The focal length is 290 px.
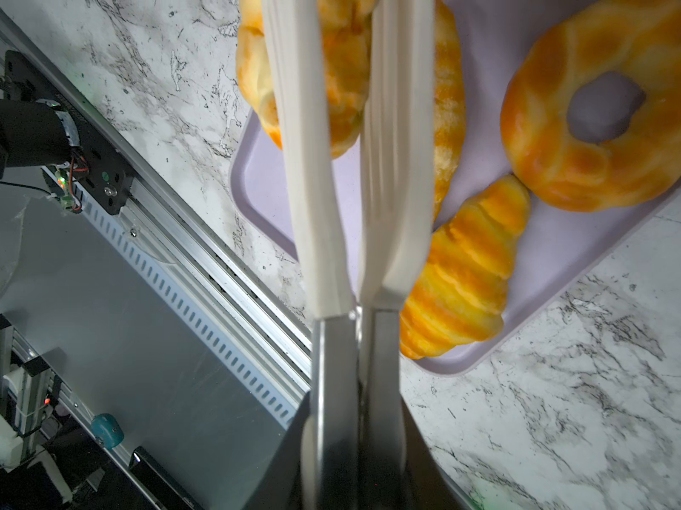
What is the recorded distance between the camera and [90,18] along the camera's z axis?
292 mm

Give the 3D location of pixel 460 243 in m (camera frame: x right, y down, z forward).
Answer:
(0.079, -0.007, 0.183)

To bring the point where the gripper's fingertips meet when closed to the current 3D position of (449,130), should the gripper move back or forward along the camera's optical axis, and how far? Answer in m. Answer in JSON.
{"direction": "forward", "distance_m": 0.066}

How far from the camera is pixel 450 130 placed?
0.533ft

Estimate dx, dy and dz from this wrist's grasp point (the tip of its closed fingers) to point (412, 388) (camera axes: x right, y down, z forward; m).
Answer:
(0.066, 0.074, 0.183)

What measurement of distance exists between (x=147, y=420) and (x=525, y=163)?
0.621m

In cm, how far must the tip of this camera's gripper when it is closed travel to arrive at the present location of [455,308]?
11.5

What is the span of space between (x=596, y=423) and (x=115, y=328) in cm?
58.3

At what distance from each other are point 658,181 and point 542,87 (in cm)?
7.8

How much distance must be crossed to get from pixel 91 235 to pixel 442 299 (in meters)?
0.458

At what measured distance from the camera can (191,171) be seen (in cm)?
30.2

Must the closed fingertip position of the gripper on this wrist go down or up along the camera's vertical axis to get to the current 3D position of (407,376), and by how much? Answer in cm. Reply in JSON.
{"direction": "down", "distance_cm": 6.3}

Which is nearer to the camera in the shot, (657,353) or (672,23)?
(672,23)

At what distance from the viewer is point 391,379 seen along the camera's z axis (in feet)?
0.204

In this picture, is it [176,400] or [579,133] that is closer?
[579,133]

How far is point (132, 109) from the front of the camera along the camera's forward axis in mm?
308

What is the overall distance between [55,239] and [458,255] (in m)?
0.552

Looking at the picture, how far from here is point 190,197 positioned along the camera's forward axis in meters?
0.314

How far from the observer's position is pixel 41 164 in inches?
13.02

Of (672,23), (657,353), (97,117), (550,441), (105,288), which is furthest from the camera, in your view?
(105,288)

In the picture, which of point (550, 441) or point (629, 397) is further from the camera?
point (550, 441)

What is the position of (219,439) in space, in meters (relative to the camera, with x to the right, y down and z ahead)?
(-0.173, 0.249, 0.432)

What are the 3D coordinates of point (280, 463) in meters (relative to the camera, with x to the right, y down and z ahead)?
(-0.013, 0.044, 0.067)

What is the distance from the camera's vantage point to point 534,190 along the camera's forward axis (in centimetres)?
17.1

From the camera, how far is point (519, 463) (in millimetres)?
259

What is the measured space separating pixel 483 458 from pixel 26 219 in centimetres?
67.2

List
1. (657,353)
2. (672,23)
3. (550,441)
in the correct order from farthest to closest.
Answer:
(550,441) → (657,353) → (672,23)
